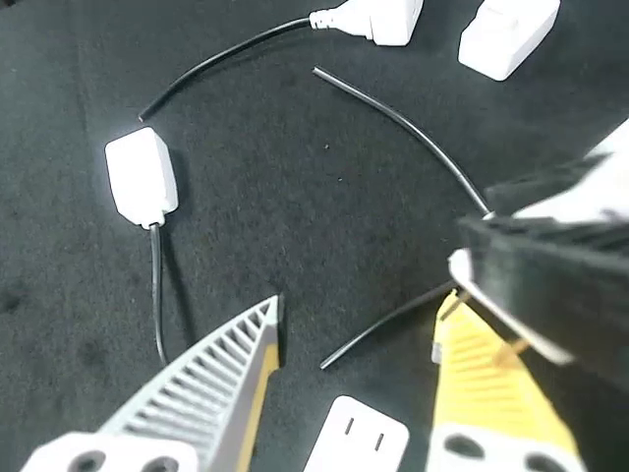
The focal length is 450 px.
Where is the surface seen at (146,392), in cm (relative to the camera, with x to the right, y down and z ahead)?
(-3.1, 3.2, 8.9)

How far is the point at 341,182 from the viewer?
0.787 ft

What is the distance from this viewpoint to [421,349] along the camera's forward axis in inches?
7.71

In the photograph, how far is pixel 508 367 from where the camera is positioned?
0.302 feet

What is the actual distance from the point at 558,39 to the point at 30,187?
32.8cm

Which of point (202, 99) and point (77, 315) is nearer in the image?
point (77, 315)

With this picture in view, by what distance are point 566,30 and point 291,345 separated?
9.03 inches

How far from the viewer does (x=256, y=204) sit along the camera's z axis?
245mm

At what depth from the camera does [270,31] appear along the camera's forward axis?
292 millimetres

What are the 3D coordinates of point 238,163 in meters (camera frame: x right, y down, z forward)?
(-0.038, -0.038, 0.260)

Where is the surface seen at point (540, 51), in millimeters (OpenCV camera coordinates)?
(131, -99, 249)

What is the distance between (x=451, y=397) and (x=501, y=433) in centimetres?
1.2

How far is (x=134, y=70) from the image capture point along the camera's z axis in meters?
0.313

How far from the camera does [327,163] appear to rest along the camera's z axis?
24.7 centimetres

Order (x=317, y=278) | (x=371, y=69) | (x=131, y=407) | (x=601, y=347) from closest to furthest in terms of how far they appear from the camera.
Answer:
(x=601, y=347)
(x=131, y=407)
(x=317, y=278)
(x=371, y=69)

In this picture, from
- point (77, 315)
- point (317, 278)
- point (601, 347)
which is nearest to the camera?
point (601, 347)

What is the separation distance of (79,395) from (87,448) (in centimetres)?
17.3

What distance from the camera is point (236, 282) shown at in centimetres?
22.8

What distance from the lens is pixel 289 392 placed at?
0.200 meters

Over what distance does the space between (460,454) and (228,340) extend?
5.4 centimetres

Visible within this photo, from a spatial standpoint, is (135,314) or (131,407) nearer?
(131,407)

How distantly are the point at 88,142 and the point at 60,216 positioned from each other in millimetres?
54

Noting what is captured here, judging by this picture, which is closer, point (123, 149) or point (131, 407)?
point (131, 407)
